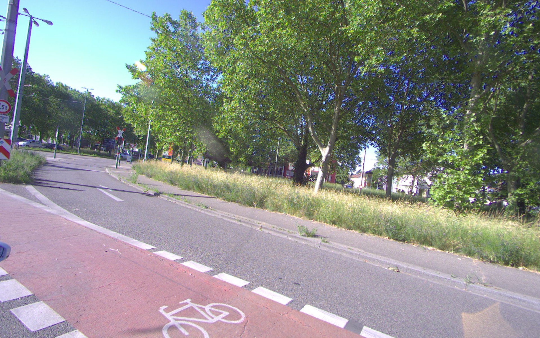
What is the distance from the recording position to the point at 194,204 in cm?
1084

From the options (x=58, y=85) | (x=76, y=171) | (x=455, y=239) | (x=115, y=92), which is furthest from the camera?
(x=58, y=85)

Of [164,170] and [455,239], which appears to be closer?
[455,239]

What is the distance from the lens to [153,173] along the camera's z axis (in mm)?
20508

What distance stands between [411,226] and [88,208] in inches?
353

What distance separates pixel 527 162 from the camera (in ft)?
48.6

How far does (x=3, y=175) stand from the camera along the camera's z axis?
10137mm

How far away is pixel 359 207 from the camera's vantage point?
929 centimetres

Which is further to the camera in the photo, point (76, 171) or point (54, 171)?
point (76, 171)

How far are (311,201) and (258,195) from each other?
2.57 m

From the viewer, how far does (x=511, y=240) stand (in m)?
6.55

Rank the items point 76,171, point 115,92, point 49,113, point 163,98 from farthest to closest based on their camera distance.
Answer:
point 49,113 → point 163,98 → point 115,92 → point 76,171

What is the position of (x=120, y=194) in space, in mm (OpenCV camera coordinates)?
(-6329, 716, 11675)

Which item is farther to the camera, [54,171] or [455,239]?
[54,171]

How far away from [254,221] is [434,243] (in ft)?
16.7

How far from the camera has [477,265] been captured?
6347 mm

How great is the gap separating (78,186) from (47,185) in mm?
1141

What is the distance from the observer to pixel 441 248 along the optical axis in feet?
24.3

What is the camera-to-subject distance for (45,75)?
228 ft

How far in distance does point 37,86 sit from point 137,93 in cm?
5615

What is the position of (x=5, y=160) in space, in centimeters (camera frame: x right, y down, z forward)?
(-1010, -59, 1055)

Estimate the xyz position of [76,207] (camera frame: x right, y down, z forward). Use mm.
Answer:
(-5361, 819, 7645)

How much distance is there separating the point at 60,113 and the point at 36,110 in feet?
44.3
